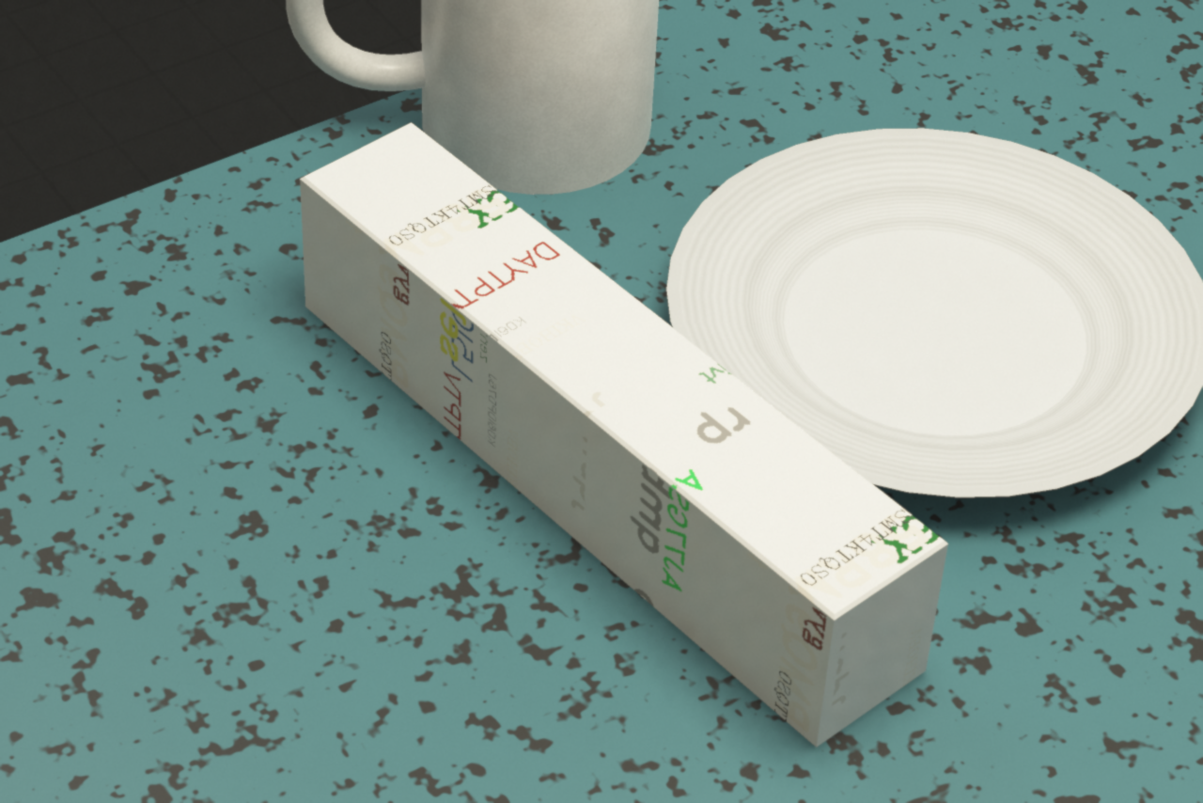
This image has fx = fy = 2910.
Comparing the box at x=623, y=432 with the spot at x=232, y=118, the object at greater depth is the spot at x=232, y=118.
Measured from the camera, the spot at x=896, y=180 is 31.4 inches away.
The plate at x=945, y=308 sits 30.3 inches from the camera.
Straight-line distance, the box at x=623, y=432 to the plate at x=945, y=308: 5.2 inches.
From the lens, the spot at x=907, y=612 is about 25.9 inches away.
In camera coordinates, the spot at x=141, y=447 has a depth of 28.6 inches.
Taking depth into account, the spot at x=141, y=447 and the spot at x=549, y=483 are 4.1 inches apart.
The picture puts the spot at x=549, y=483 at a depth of 27.8 inches.
